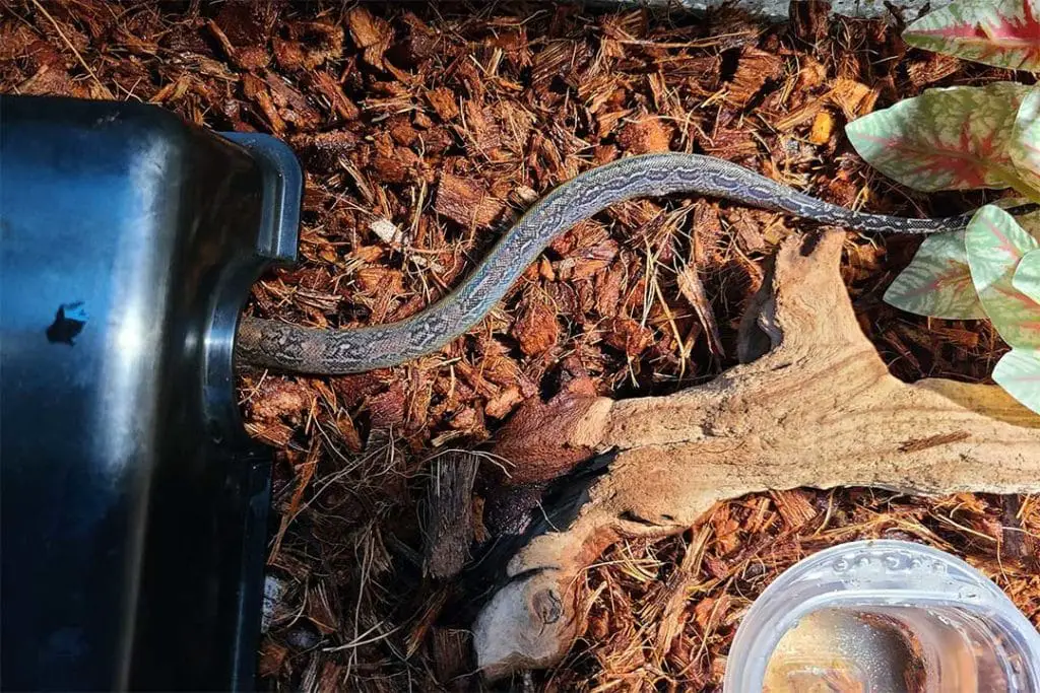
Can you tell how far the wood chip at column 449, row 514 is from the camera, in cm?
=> Roughly 35.7 cm.
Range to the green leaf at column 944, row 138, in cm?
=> Roughly 38.2 cm.
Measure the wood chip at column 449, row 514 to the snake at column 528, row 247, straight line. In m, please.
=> Roughly 0.113 m.
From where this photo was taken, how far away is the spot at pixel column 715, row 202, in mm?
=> Roughly 404 mm.
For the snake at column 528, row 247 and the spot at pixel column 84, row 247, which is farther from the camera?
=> The snake at column 528, row 247.
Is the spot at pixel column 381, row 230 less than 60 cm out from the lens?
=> Yes.
